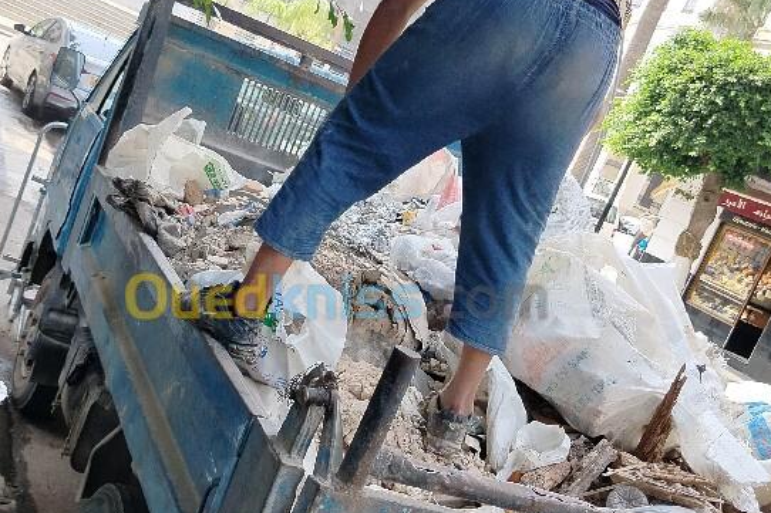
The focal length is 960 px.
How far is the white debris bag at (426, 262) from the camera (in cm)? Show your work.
Endpoints: (433, 235), (433, 299)
Real span ≈ 22.5 cm
Span in the image = 299 - 235 = 64 px
Depth = focal length * real span / span in the image = 960 * 22.5 / 64 = 337.5 cm
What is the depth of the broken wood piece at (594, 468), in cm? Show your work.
Endpoints: (611, 444), (567, 494)
Real span ≈ 16.7 cm
Span in the image = sqrt((611 - 567)^2 + (494 - 444)^2) = 67 px
Depth = focal length * real span / span in the image = 960 * 16.7 / 67 = 239.3 cm
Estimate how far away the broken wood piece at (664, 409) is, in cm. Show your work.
Endpoints: (685, 368), (645, 461)
Real span ≈ 27.6 cm
Span in the image = sqrt((685 - 645)^2 + (461 - 368)^2) = 101 px
Depth = focal length * real span / span in the image = 960 * 27.6 / 101 = 262.3 cm
